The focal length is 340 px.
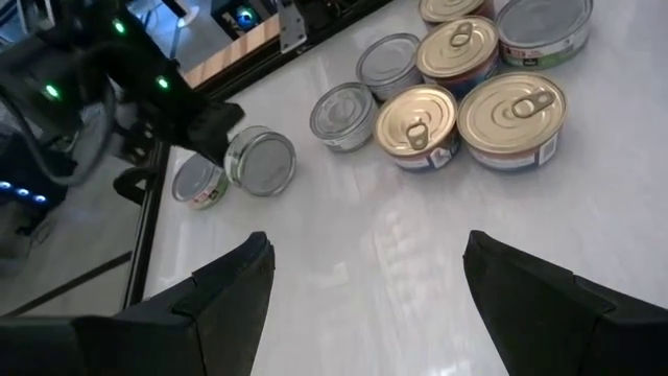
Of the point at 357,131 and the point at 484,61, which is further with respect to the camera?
the point at 357,131

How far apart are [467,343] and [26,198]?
12.470 feet

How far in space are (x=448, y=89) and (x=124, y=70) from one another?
32.3 centimetres

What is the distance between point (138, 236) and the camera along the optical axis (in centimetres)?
54.6

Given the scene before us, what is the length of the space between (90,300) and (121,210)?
2.112 ft

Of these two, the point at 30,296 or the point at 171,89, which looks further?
the point at 30,296

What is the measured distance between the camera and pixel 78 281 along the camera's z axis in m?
2.260

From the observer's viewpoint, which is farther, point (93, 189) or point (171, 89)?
point (93, 189)

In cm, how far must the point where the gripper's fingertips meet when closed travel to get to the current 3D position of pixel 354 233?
26.3

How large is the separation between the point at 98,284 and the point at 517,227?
2564 millimetres

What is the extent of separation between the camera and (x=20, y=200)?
2865 mm

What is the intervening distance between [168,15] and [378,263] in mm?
4467

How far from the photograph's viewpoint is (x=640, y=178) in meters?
0.268

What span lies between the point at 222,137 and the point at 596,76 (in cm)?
37.3

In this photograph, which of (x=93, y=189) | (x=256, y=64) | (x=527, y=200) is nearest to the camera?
(x=527, y=200)

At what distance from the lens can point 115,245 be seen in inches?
89.03

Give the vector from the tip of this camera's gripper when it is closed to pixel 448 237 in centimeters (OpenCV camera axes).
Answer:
(9.5, 2.5, 21.0)

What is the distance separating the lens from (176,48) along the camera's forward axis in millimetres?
3253

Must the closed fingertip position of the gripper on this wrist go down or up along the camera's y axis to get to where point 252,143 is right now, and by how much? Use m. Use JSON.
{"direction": "up", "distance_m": 0.070}

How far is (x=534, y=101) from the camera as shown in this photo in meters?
0.293

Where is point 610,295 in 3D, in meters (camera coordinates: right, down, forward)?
(0.053, 0.020, 0.065)

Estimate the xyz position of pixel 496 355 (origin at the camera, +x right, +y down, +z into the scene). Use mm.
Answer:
(123, 127, 259)

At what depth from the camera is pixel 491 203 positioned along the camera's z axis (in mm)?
315

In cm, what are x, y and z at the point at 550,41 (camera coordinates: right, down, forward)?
(20.9, -14.7, 32.8)

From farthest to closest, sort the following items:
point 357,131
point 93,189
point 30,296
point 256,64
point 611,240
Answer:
1. point 93,189
2. point 30,296
3. point 256,64
4. point 357,131
5. point 611,240

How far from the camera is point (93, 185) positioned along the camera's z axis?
2853 millimetres

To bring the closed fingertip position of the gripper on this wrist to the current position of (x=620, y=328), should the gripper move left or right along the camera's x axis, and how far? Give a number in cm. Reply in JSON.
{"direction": "right", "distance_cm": 3.5}
